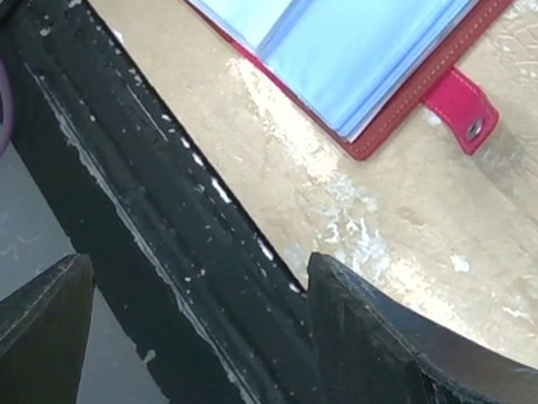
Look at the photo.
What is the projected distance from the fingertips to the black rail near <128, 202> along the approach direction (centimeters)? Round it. 16
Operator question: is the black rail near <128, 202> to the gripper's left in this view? Yep
